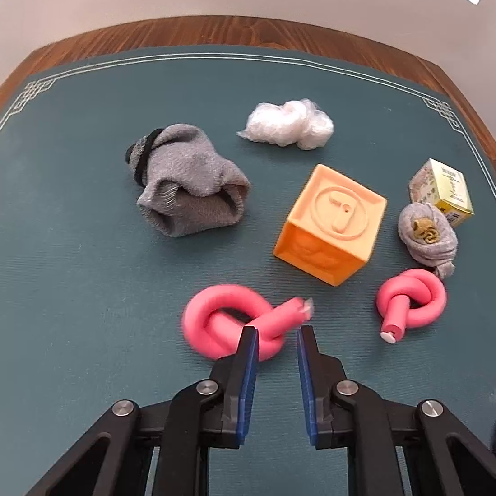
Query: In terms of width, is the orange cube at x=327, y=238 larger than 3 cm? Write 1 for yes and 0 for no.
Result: 1
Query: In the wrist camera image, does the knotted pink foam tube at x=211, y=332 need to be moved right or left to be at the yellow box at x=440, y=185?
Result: Right.
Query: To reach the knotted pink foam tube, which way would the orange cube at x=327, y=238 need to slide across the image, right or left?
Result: Left.
